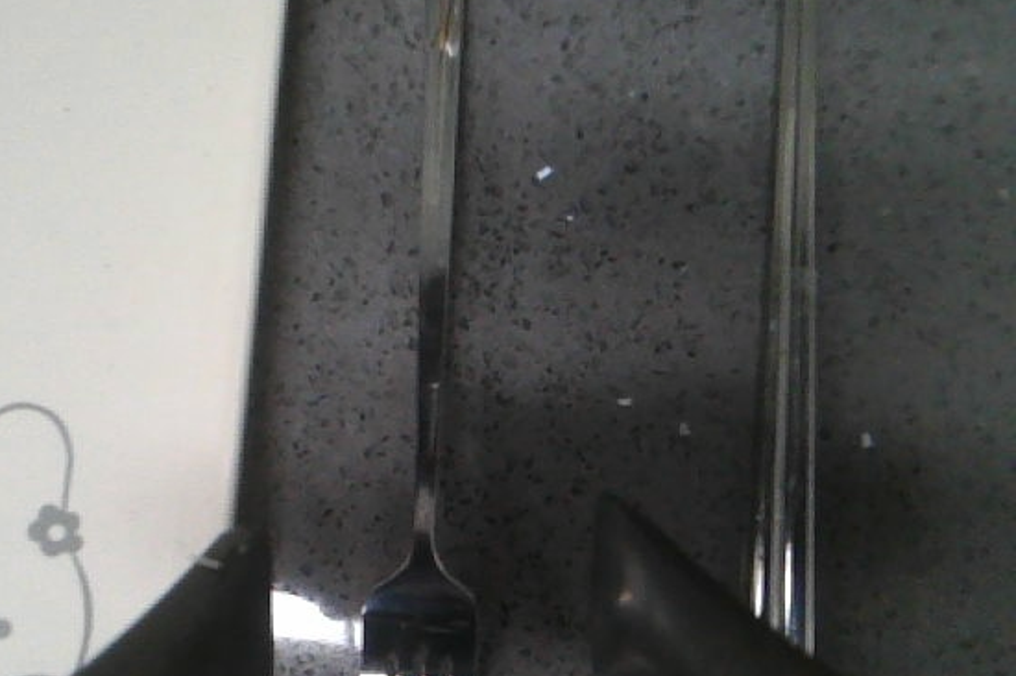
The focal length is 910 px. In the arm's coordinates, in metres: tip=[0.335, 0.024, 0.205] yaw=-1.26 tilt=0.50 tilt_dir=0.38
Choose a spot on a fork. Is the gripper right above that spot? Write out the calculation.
Fork: pixel (418, 660)
Where the gripper would land: (457, 541)
Offset right in the picture ≈ -0.009 m
Offset up in the picture ≈ -0.023 m
Picture right, in the arm's axes = (cos(yaw), sin(yaw)) = (cos(-1.26), sin(-1.26)) = (0.306, -0.952)
Picture up, in the arm's axes = (-sin(yaw), cos(yaw)) = (0.952, 0.306)
Move = offset right × picture right + offset up × picture up = -0.009 × (0.306, -0.952) + (-0.023) × (0.952, 0.306) = (-0.025, 0.002) m
New position = tip + move = (0.335, 0.024) + (-0.025, 0.002) = (0.310, 0.026) m
Length of the move = √((-0.025)² + 0.002²) = 0.025 m
Lined up (within 0.02 m)? 0.025 ≥ 0.02, so no
